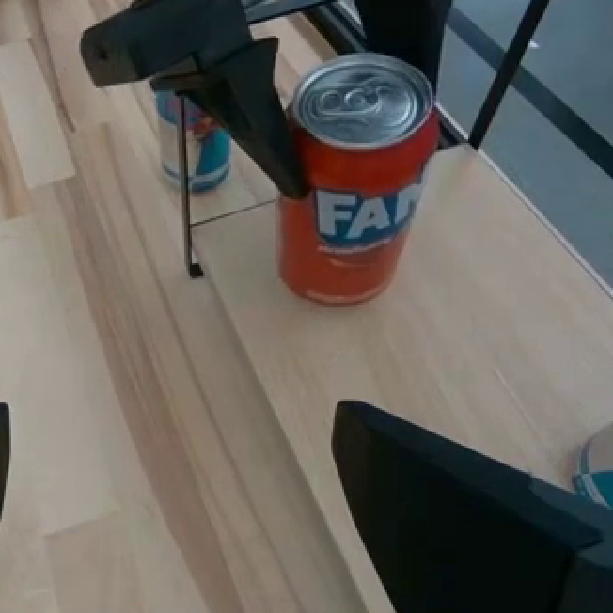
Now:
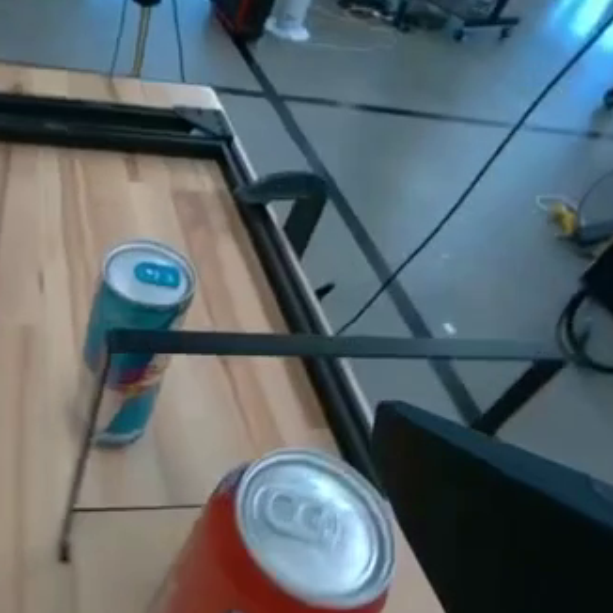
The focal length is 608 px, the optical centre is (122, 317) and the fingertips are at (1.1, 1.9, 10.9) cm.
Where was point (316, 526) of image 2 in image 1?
[361, 106]
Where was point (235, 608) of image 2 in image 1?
[317, 190]
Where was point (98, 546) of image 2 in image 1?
[219, 251]
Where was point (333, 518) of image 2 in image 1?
[373, 91]
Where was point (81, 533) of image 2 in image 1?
[200, 244]
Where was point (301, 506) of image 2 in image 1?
[347, 96]
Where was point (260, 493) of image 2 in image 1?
[311, 100]
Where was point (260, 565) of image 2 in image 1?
[326, 144]
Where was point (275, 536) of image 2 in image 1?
[332, 124]
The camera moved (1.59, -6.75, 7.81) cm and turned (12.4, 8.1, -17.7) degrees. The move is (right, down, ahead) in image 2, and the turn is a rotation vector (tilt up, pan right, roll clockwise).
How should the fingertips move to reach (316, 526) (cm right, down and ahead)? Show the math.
Match in image 1: (361, 106)
Lens distortion: small
With the camera's turn undone = (361, 106) rotated by (-12.4, -8.1, 17.7) degrees = (289, 312)
Parallax in y = 312 - 526 = -214 px
Pixels from centre = 312 - 317 = -5 px
Depth = (focal length * move down - pixels from centre * move ahead) / parallax = (608 * (-6.75) - (-5) * 7.81) / (-214) = (-4104 - (-39.05)) / (-214) = -4064.95 / (-214) = 19.0 cm
Right of the camera = (x - centre x) * depth / focal length = (316 - 122) * 19.0 / 608 = 6.1 cm
Down from the camera = (y - centre y) * depth / focal length = (526 - 317) * 19.0 / 608 = 6.5 cm
Offset = (right, down, depth) - fingertips = (6.1, 6.5, 19.0) - (1.1, 1.9, 10.9) = (5.0, 4.6, 8.1) cm
Between the fingers? no
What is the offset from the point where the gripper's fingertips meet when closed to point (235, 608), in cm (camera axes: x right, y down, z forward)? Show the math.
Match in image 1: (317, 190)
Lens distortion: small
With the camera's turn undone = (317, 190) rotated by (-12.4, -8.1, 17.7) degrees = (233, 373)
Parallax in y = 373 - 608 = -235 px
Pixels from centre = 373 - 317 = 56 px
Depth = (focal length * move down - pixels from centre * move ahead) / parallax = (608 * (-6.75) - 56 * 7.81) / (-235) = (-4104 - 437.36) / (-235) = -4541.36 / (-235) = 19.3 cm
Right of the camera = (x - centre x) * depth / focal length = (235 - 122) * 19.3 / 608 = 3.6 cm
Down from the camera = (y - centre y) * depth / focal length = (608 - 317) * 19.3 / 608 = 9.2 cm
Offset = (right, down, depth) - fingertips = (3.6, 9.2, 19.3) - (1.1, 1.9, 10.9) = (2.5, 7.3, 8.4) cm
Between the fingers? no
